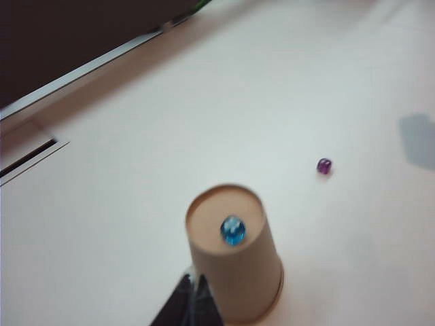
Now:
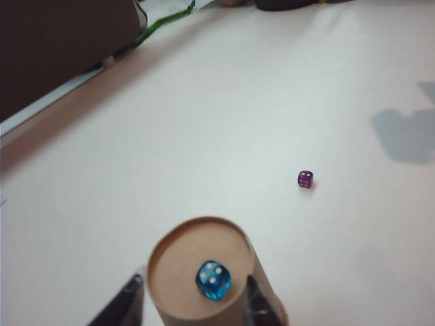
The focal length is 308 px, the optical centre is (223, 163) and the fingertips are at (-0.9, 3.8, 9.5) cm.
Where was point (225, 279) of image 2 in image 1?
[241, 231]
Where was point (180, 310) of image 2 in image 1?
[206, 245]
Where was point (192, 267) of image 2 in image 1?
[219, 218]
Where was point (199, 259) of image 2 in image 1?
[225, 214]
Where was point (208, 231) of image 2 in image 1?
[234, 195]
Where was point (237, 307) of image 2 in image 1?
[246, 253]
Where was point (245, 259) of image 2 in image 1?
[258, 220]
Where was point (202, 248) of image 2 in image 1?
[228, 206]
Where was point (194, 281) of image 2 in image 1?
[219, 228]
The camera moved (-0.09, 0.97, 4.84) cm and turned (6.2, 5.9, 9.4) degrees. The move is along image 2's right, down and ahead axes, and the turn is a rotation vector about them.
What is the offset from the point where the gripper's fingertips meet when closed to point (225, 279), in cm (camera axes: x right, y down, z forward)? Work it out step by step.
Match in image 1: (241, 231)
Lens distortion: small
With the camera's turn undone = (241, 231) rotated by (-6.2, -5.9, -9.4) degrees = (223, 265)
Shift in y = 265 − 279 = -14 px
Pixels from centre = 265 − 163 = 102 px
Depth = (focal length × move down − pixels from centre × move ahead) / shift = (308 × 0.97 − 102 × 4.84) / (-14) = (298.76 − 493.68) / (-14) = -194.92 / (-14) = 13.9 cm
Right of the camera = (x − centre x) × depth / focal length = (225 − 223) × 13.9 / 308 = 0.1 cm
Down from the camera = (y − centre y) × depth / focal length = (279 − 163) × 13.9 / 308 = 5.2 cm
Offset = (right, down, depth) − fingertips = (0.1, 5.2, 13.9) − (-0.9, 3.8, 9.5) = (1.0, 1.4, 4.4) cm
Would closing now pinch that exact spot? no
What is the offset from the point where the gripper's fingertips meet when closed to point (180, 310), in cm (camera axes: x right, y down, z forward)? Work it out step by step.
Match in image 1: (206, 245)
Lens distortion: small
With the camera's turn undone = (206, 245) rotated by (-6.2, -5.9, -9.4) degrees = (190, 287)
Shift in y = 287 − 310 = -23 px
Pixels from centre = 287 − 163 = 124 px
Depth = (focal length × move down − pixels from centre × move ahead) / shift = (308 × 0.97 − 124 × 4.84) / (-23) = (298.76 − 600.16) / (-23) = -301.4 / (-23) = 13.1 cm
Right of the camera = (x − centre x) × depth / focal length = (180 − 223) × 13.1 / 308 = -1.8 cm
Down from the camera = (y − centre y) × depth / focal length = (310 − 163) × 13.1 / 308 = 6.3 cm
Offset = (right, down, depth) − fingertips = (-1.8, 6.3, 13.1) − (-0.9, 3.8, 9.5) = (-0.9, 2.5, 3.6) cm
Would closing now pinch that exact spot? no
